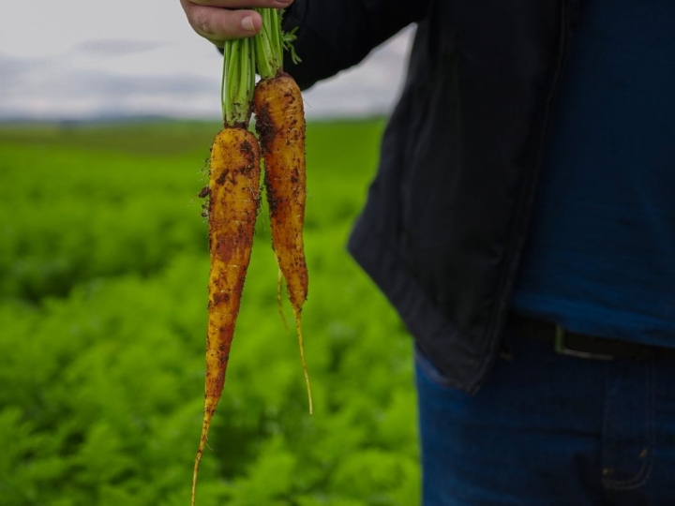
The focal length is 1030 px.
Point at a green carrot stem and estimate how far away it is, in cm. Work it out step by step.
Location: (237, 81)
Edges: (235, 125), (239, 38)
Size in pixels = sqrt((239 - 235)^2 + (125 - 38)^2) = 87 px
Real size: about 5.5 cm
Depth = focal length * real size / size in pixels = 1030 * 5.5 / 87 = 65.1 cm
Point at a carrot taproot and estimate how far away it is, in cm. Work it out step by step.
Location: (284, 163)
Edges: (267, 8), (309, 410)
Size in pixels = sqrt((309 - 267)^2 + (410 - 8)^2) = 404 px
Real size: about 29.8 cm
Depth = focal length * real size / size in pixels = 1030 * 29.8 / 404 = 76.0 cm
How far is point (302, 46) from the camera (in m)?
0.762
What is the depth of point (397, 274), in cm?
92.8
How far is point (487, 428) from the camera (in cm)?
87.9
